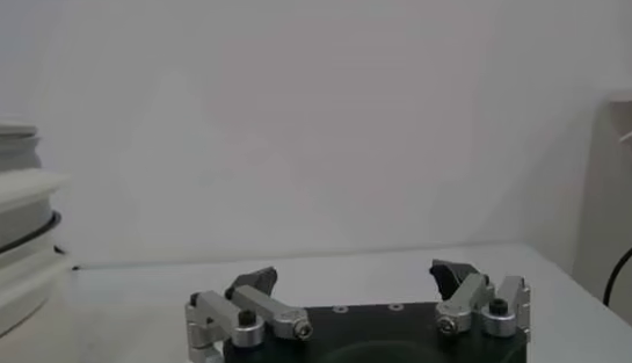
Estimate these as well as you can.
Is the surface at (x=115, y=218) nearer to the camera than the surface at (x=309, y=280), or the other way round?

The surface at (x=309, y=280).

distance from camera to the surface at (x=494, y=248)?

About 565mm.

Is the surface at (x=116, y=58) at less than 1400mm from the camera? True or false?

True.

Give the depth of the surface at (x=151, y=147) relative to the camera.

About 604mm.

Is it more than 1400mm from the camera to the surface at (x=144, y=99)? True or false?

False.

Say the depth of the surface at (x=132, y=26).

About 563mm.

